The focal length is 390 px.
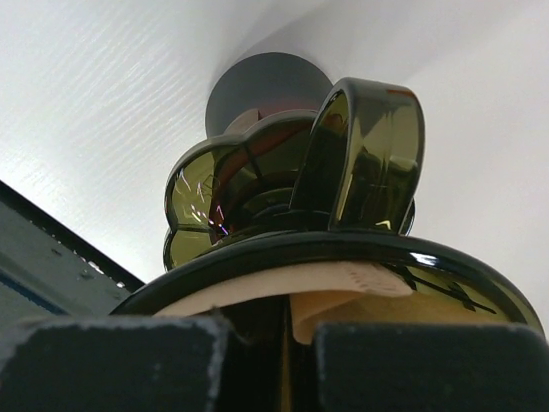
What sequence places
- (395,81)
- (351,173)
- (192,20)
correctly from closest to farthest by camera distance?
(351,173) → (192,20) → (395,81)

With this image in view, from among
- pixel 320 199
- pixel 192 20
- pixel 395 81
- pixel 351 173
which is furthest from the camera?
pixel 395 81

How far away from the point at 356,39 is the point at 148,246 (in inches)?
8.47

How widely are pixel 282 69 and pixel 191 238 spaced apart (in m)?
0.14

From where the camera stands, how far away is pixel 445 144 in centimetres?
28.7

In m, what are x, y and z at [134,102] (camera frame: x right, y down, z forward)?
(-0.090, -0.067, 0.254)

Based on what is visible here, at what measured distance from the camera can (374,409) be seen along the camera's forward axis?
0.03 meters

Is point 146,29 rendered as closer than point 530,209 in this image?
Yes

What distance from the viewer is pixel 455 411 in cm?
3.0

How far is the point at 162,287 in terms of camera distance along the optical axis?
0.08 meters

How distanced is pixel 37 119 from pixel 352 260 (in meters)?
0.25

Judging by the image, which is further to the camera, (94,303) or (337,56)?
(94,303)

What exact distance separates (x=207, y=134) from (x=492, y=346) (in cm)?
24.9

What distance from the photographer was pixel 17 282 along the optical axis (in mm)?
314

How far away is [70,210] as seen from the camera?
29.0cm

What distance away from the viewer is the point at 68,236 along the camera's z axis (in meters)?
0.30

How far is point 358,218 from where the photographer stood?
0.09m

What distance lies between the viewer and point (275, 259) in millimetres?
78

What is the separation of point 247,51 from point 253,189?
5.56 inches

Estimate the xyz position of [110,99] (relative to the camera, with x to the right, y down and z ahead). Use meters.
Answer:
(-0.105, -0.068, 0.252)

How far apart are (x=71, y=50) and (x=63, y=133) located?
0.06m

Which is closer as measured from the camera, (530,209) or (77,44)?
(77,44)

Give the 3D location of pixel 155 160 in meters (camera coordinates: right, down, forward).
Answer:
(-0.083, -0.032, 0.275)
